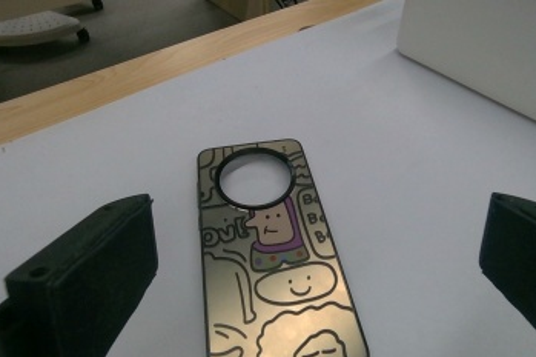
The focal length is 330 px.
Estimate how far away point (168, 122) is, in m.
0.286
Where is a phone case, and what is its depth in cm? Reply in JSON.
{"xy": [281, 314], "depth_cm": 17.4}
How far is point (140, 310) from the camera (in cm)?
18.5
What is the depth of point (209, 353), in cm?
16.3
